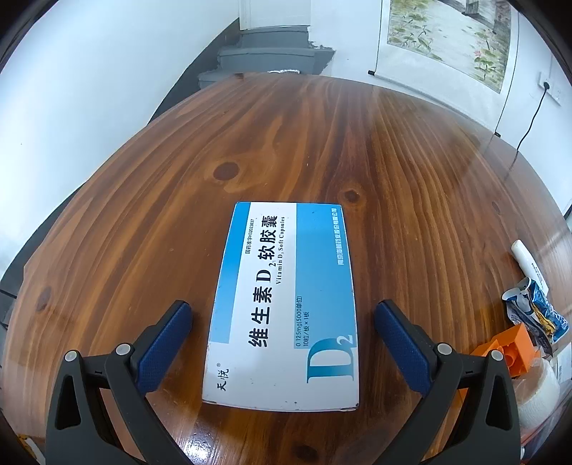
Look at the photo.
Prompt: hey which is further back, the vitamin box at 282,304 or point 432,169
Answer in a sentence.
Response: For the vitamin box at 282,304 versus point 432,169, the deeper object is point 432,169.

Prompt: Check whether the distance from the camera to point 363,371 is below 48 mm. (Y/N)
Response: N

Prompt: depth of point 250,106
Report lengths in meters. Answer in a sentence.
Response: From where the picture was taken, point 250,106 is about 0.292 m away.

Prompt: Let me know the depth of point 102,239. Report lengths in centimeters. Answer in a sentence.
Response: From where the picture was taken, point 102,239 is about 14.7 cm away.

